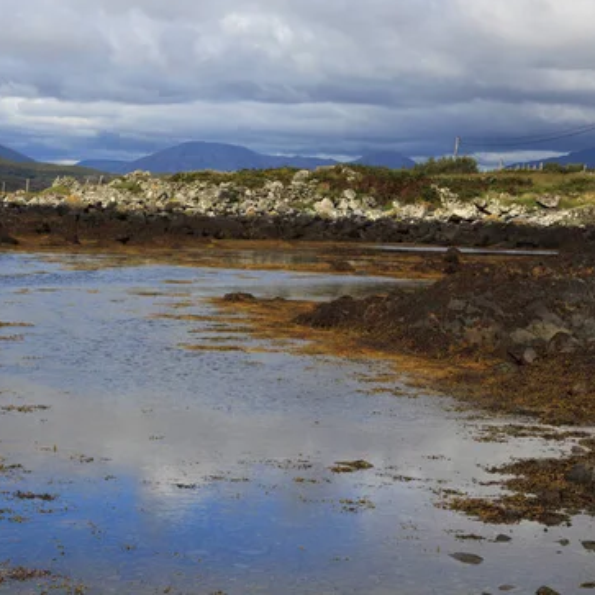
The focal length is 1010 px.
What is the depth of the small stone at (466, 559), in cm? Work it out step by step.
Edge pixels: (449, 555), (483, 560)
Physical span ≈ 27.2 cm
Span in the image = √((483 − 449)² + (560 − 555)²) = 34 px
Distance from the camera = focal length × physical span ÷ span in the image = 1010 × 27.2 ÷ 34 = 808.0 cm
